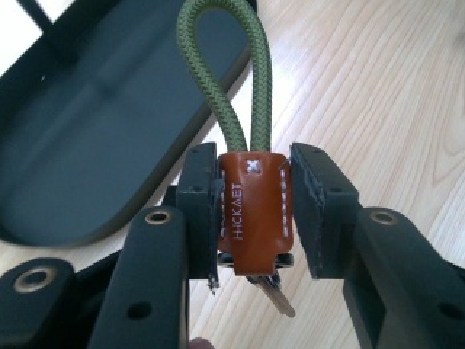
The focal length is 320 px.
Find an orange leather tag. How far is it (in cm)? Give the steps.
Pixel: (256, 237)
Endpoints: (255, 151), (255, 275)
Size in pixels = 275 - 151 = 124 px
True size ~ 3.6 cm
Depth = focal length * true size / size in pixels = 320 * 3.6 / 124 = 9.3 cm
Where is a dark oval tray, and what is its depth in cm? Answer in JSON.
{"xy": [80, 127], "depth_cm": 27.4}
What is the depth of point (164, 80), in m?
0.285
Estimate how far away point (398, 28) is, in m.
0.292
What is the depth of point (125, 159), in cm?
26.4
